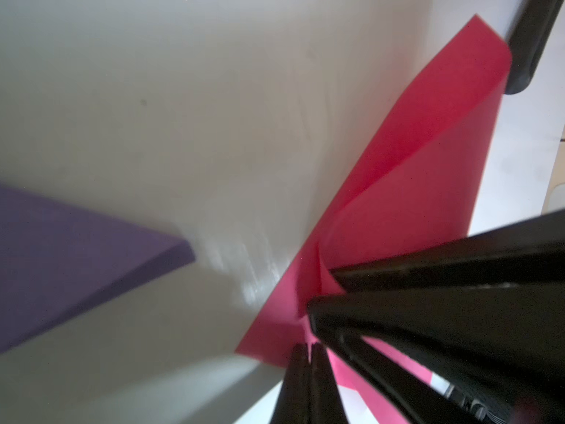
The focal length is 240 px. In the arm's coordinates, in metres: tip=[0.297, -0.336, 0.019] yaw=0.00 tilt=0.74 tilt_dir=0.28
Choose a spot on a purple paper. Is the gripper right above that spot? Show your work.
Purple paper: pixel (49, 257)
Going straight down, the gripper lands at: (300, 347)
Error right in the image ≈ -0.060 m
Error up in the image ≈ 0.056 m
Image right, in the arm's axes = (cos(yaw), sin(yaw)) = (cos(0.00), sin(0.00)) = (1.000, 0.000)
Image up, in the arm's axes = (-sin(yaw), cos(yaw)) = (0.000, 1.000)
Move = error right * image right + error up * image up = -0.060 * (1.000, 0.000) + 0.056 * (0.000, 1.000) = (-0.060, 0.056) m
Target = tip + move = (0.297, -0.336) + (-0.060, 0.056) = (0.237, -0.280) m
Length of the move = sqrt((-0.060)^2 + 0.056^2) = 0.082 m
Lined up (within 0.02 m)? 0.082 >= 0.02, so no
